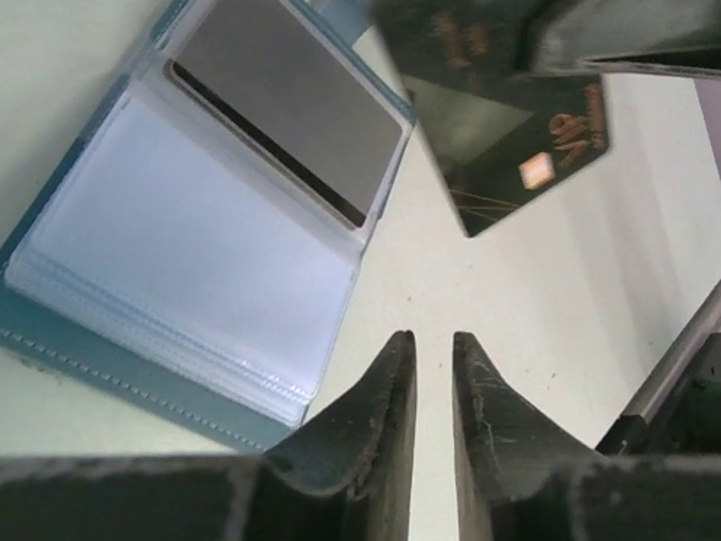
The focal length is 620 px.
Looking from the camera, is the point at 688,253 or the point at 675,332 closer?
the point at 675,332

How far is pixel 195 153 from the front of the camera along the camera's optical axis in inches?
7.96

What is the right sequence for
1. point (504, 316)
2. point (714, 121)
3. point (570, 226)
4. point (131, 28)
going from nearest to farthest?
point (131, 28) < point (504, 316) < point (570, 226) < point (714, 121)

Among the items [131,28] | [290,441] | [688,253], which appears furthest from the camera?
[688,253]

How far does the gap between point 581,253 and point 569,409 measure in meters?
0.096

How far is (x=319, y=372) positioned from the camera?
0.696ft

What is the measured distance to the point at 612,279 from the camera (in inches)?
15.37

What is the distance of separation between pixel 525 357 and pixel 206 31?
0.687ft

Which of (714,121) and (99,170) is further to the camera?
(714,121)

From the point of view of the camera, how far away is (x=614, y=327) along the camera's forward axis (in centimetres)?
38.3

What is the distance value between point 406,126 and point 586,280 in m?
0.165

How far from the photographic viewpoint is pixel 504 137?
16.5cm

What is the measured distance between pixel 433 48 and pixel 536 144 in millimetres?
46

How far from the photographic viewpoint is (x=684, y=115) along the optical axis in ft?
1.745

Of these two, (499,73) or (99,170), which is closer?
(499,73)

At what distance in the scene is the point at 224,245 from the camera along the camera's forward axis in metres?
0.198

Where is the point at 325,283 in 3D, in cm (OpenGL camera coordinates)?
(-1.1, -0.5, -22.1)

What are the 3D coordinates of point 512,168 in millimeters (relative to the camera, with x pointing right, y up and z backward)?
(43, 29, -173)

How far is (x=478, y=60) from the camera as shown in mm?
148

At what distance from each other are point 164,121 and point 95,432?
92 millimetres

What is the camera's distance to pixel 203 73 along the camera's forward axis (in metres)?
0.207

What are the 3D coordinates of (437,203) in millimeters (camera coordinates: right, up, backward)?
(36, 31, -285)

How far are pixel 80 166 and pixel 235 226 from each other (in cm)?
4.6
